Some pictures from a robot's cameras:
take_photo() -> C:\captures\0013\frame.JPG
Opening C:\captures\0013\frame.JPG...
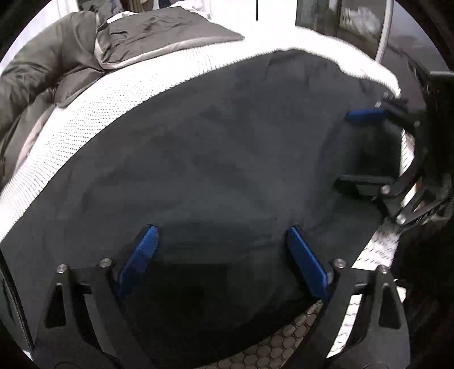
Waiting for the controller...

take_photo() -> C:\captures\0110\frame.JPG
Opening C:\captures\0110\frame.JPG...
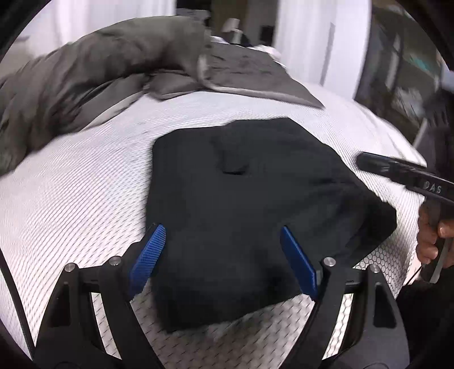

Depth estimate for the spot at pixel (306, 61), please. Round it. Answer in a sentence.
Its depth is about 151 cm.
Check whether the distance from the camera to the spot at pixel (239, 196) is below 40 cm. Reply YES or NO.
YES
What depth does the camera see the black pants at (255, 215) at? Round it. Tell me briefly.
16 cm.
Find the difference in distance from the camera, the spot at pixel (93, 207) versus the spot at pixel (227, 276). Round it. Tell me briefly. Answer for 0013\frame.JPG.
Around 3 cm deeper.
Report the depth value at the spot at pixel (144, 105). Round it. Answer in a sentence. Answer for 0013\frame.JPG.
It's roughly 20 cm from the lens.
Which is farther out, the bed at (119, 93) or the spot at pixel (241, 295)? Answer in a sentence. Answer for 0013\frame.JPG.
That would be the bed at (119, 93).
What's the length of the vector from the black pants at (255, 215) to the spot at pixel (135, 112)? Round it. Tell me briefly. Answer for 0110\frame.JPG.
Just about 41 cm.
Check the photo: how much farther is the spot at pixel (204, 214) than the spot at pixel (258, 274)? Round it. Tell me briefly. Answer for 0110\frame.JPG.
Just about 4 cm.
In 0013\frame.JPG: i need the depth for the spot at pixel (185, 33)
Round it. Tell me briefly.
40 cm or so.
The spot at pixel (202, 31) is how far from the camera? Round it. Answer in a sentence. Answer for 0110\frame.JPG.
It's about 47 cm away.
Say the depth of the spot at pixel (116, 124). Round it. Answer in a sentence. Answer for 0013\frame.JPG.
The depth is 20 cm.
